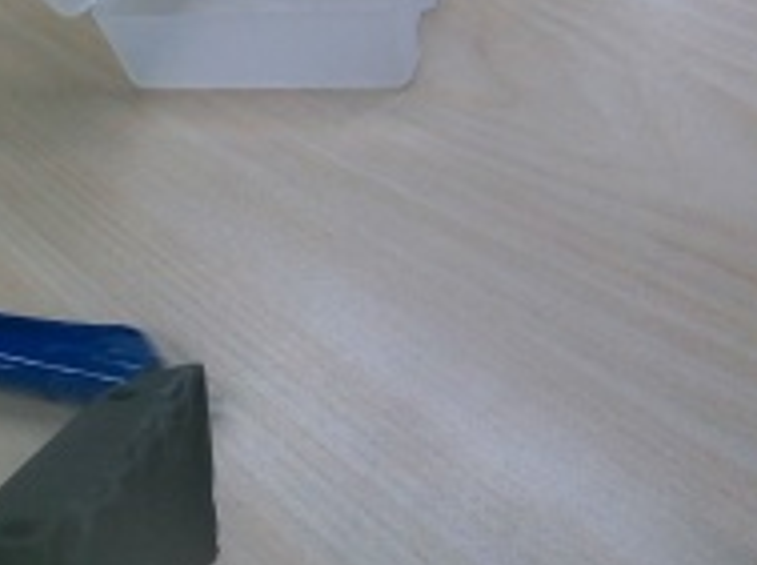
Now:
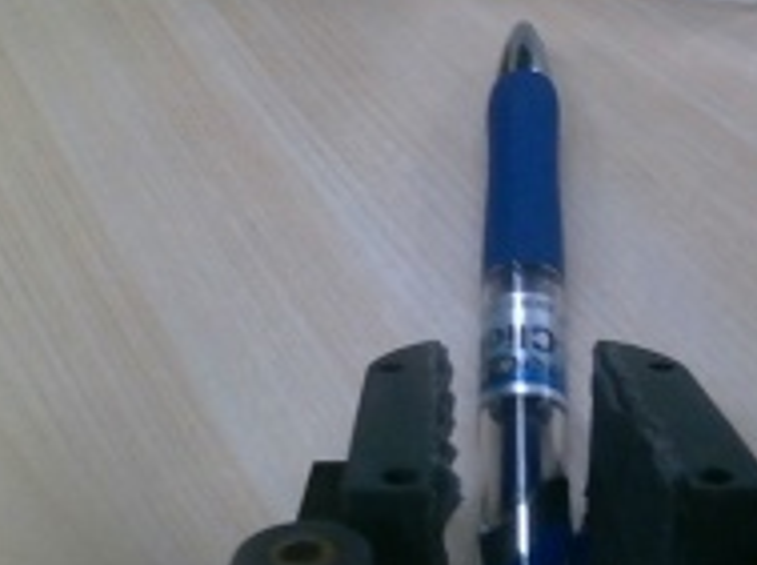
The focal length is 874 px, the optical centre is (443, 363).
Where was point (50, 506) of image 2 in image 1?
out of view
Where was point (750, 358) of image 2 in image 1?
[416, 358]
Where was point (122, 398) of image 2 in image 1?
out of view
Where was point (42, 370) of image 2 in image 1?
out of view
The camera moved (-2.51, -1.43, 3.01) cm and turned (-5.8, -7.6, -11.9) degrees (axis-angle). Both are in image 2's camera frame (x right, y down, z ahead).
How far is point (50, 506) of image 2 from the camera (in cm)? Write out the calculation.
Match in image 1: out of view, so can't triangulate
Estimated depth ≈ 12.4 cm
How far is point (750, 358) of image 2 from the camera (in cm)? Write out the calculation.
Match in image 1: (416, 358)
Lens distortion: small
With the camera's turn undone = (416, 358) rotated by (5.8, 7.6, 11.9) degrees = (543, 276)
Parallax in x = 543 − 750 = -207 px
Pixels from centre = 543 − 443 = 100 px
Depth = (focal length × move right − pixels from centre × move ahead) ÷ parallax = (874 × (-2.51) − 100 × 3.01) ÷ (-207) = (-2193.74 − 301) ÷ (-207) = -2494.74 ÷ (-207) = 12.1 cm
